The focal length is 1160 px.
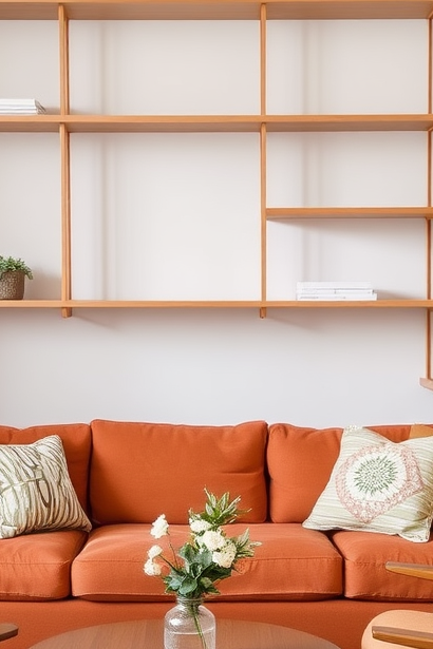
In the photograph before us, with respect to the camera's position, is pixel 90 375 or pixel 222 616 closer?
pixel 222 616

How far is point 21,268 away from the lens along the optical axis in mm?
4619

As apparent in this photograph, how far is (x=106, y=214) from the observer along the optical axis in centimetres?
484

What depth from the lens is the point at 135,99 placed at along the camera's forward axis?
15.9ft

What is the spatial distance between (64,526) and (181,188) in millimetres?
1529

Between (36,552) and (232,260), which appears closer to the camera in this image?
(36,552)

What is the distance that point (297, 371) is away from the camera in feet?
15.9

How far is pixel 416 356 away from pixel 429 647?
244 cm

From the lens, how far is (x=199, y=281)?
484 cm

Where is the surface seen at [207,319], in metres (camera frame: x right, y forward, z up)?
(-0.04, 4.84, 0.02)

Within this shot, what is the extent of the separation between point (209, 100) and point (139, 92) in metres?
0.29

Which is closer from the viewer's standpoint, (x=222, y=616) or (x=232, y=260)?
(x=222, y=616)

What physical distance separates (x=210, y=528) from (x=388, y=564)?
80 centimetres

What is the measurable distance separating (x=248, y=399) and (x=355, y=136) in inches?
46.2

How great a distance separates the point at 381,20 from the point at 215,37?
679 mm

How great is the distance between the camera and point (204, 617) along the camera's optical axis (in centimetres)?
289

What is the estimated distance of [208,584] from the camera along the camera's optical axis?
2.85 meters

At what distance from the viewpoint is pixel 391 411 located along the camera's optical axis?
4871 mm

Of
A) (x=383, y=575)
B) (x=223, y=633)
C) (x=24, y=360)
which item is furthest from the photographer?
(x=24, y=360)

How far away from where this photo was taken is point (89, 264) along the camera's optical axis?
191 inches

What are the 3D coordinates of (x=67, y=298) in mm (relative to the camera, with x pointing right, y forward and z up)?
(-592, 4569, 103)

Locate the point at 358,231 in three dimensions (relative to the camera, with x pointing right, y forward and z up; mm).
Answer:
(587, 4855, 382)

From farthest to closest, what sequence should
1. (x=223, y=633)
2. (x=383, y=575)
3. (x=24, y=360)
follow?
(x=24, y=360)
(x=383, y=575)
(x=223, y=633)
